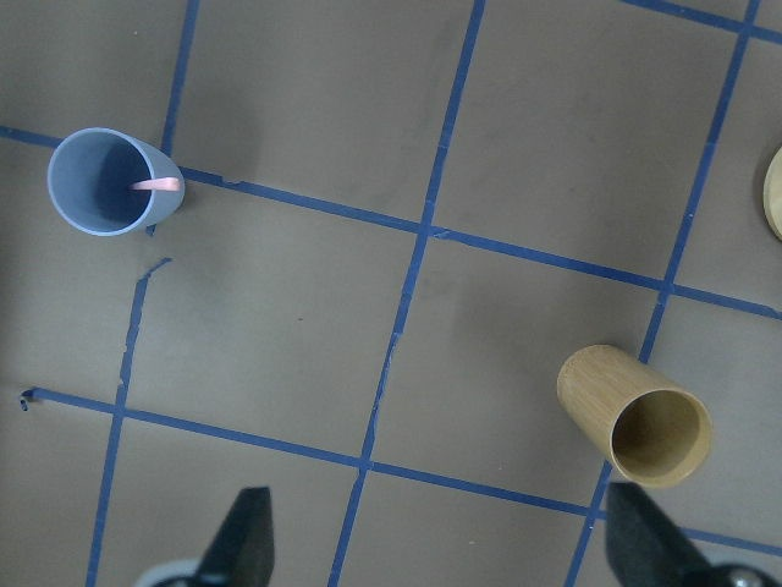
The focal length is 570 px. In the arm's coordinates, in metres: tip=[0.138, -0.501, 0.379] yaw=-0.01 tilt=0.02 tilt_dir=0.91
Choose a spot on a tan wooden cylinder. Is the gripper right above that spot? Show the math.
Tan wooden cylinder: pixel (650, 427)
Going straight down, the gripper lands at: (402, 318)
Error right in the image ≈ 0.205 m
Error up in the image ≈ -0.088 m
Image right, in the arm's axes = (cos(yaw), sin(yaw)) = (cos(-0.01), sin(-0.01)) = (1.000, -0.010)
Image up, in the arm's axes = (-sin(yaw), cos(yaw)) = (0.010, 1.000)
Move = error right × image right + error up × image up = 0.205 × (1.000, -0.010) + (-0.088) × (0.010, 1.000) = (0.204, -0.090) m
New position = tip + move = (0.138, -0.501) + (0.204, -0.090) = (0.342, -0.591) m
Length of the move = √(0.204² + (-0.090)²) = 0.223 m
Lined up (within 0.02 m)? 0.223 ≥ 0.02, so no
